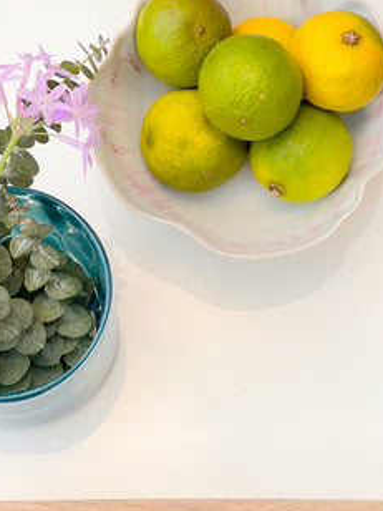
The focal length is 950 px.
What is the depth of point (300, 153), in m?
0.70
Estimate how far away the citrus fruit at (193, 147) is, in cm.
71.1
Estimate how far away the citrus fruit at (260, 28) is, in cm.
73.6
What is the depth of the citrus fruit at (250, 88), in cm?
67.3
